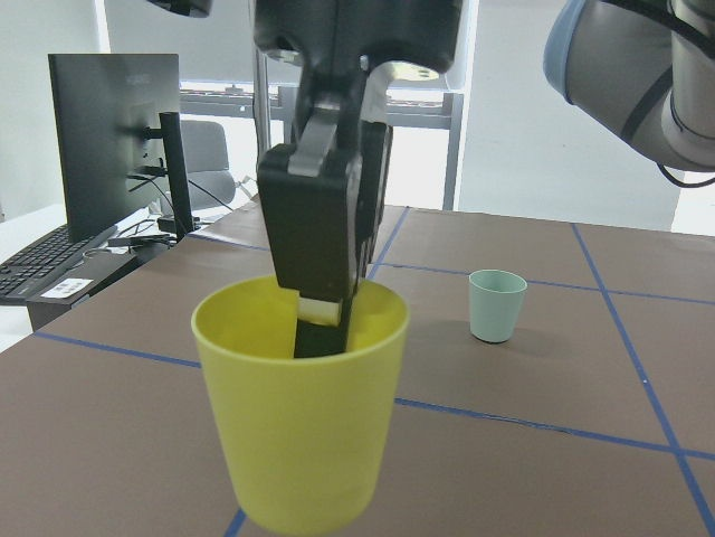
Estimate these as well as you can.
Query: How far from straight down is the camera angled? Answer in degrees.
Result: 67
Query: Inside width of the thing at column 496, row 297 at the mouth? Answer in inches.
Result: 3
